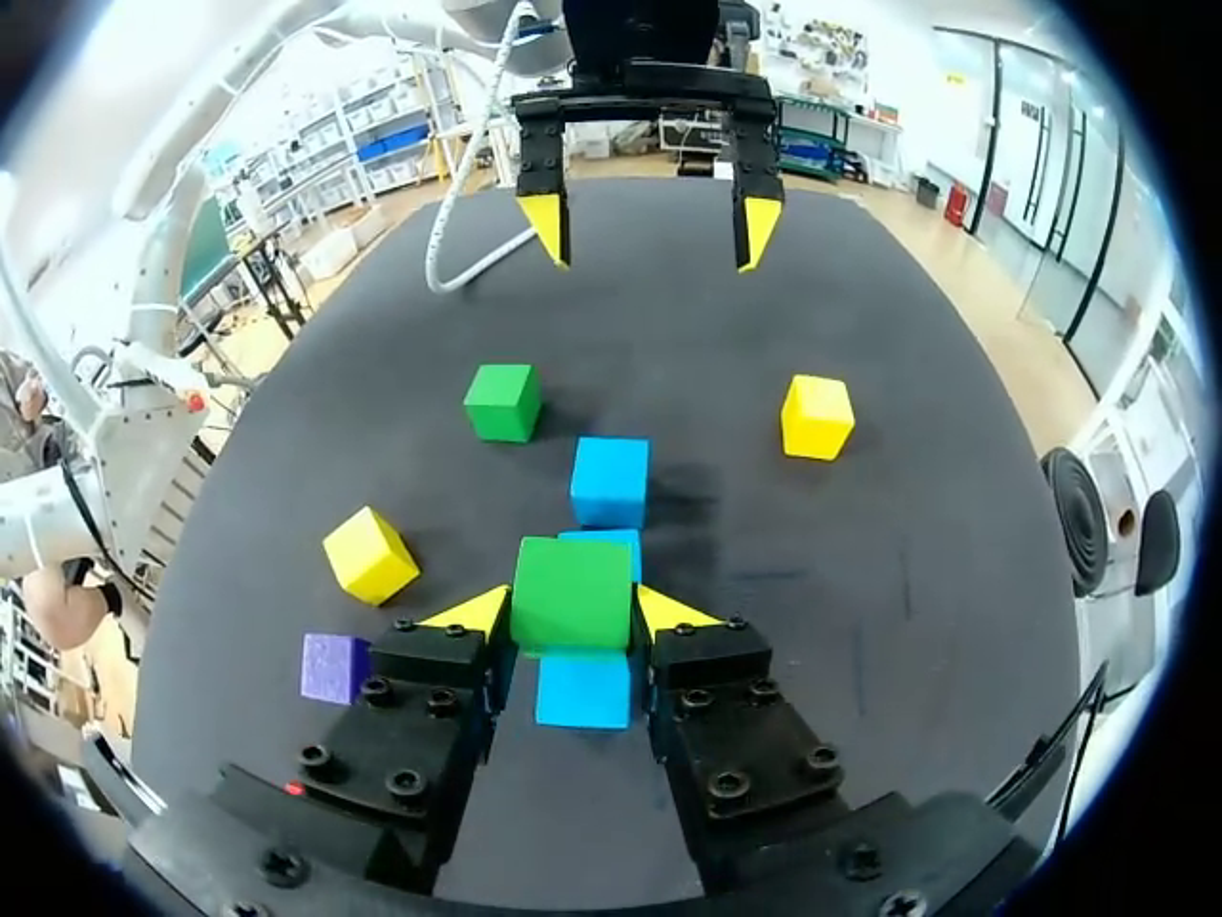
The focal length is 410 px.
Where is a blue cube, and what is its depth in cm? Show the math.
Location: (608, 482)
Edge pixels: (571, 480), (646, 485)
Size in the image = √((646 - 571)² + (485 - 480)²) = 75 px
Physical size ≈ 3.0 cm
Distance = focal length × physical size / size in the image = 410 × 3.0 / 75 = 16.4 cm
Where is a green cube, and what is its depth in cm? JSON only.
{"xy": [503, 400], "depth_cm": 19.6}
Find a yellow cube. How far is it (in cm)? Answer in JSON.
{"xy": [367, 553], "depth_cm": 15.1}
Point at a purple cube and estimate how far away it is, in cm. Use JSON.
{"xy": [333, 660], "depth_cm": 12.2}
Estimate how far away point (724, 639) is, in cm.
7.0
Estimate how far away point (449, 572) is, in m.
0.174
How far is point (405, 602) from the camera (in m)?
0.166
